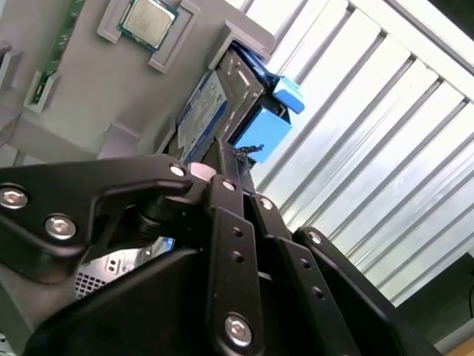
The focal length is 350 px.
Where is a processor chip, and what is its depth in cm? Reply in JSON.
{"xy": [149, 19], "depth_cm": 27.4}
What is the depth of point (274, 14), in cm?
29.5
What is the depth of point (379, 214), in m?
0.409
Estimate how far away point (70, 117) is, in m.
0.326
